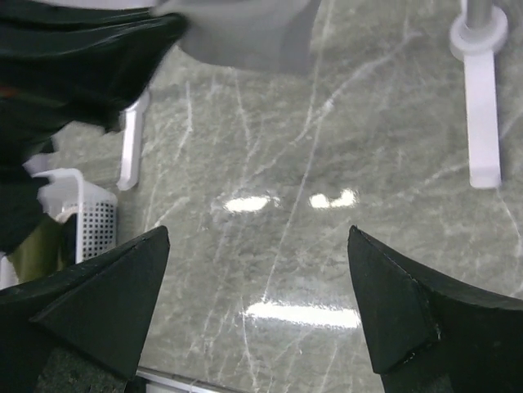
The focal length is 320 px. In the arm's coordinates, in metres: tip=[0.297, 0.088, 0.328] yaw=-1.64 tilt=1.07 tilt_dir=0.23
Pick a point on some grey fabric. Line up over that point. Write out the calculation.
Grey fabric: at (248, 34)
Spot straight below the gripper: (379, 233)
Gap right in the picture ≈ -0.043 m
Gap up in the picture ≈ 0.146 m
Picture right, in the arm's axes = (cos(yaw), sin(yaw)) = (cos(-1.64), sin(-1.64)) = (-0.069, -0.998)
Picture up, in the arm's axes = (-sin(yaw), cos(yaw)) = (0.998, -0.069)
Move = gap right * picture right + gap up * picture up = -0.043 * (-0.069, -0.998) + 0.146 * (0.998, -0.069) = (0.149, 0.033) m
New position = tip + move = (0.297, 0.088) + (0.149, 0.033) = (0.446, 0.121) m
Length of the move = sqrt(0.149^2 + 0.033^2) = 0.153 m
Already lined up (within 0.02 m)? 0.153 >= 0.02, so no
